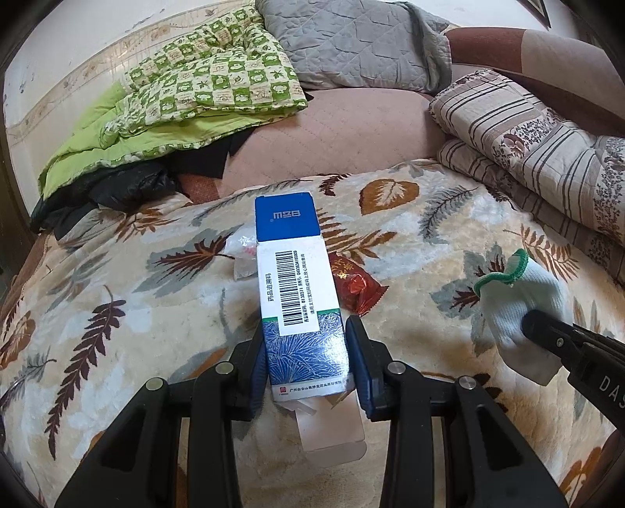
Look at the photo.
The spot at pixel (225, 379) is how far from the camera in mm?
about 69 millimetres
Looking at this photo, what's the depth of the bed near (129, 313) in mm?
about 219 millimetres
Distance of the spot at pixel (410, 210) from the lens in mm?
about 353 millimetres
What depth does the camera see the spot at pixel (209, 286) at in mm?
about 246 millimetres
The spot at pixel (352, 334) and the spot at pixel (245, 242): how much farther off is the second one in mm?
about 121 millimetres
